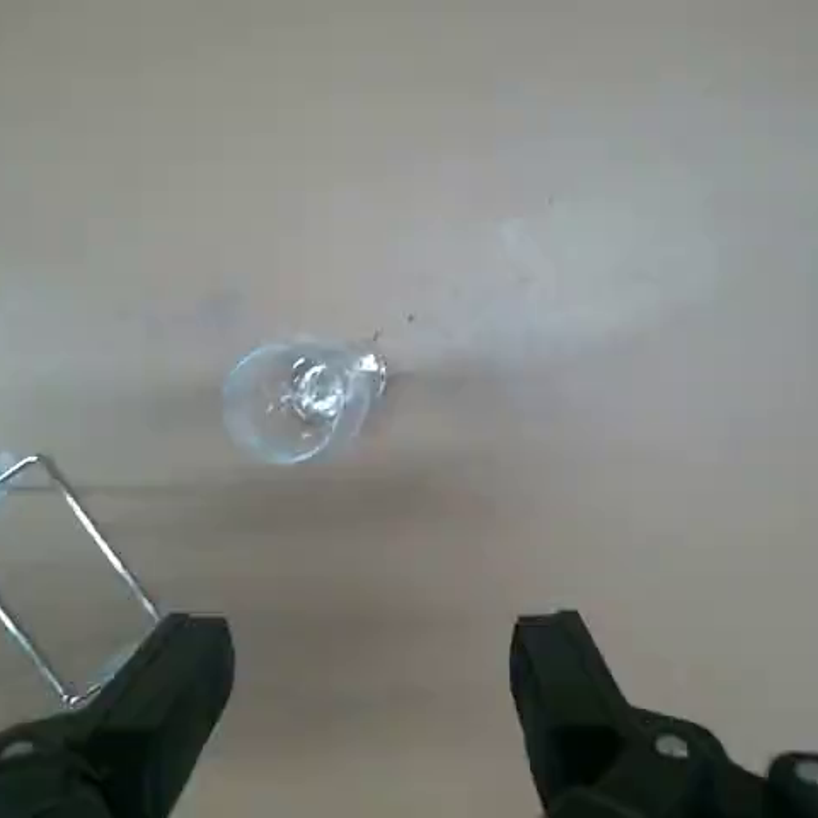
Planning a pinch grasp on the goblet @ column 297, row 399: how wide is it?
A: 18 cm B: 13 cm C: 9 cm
B: 13 cm
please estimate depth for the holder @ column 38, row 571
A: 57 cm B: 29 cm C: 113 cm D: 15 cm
A: 57 cm
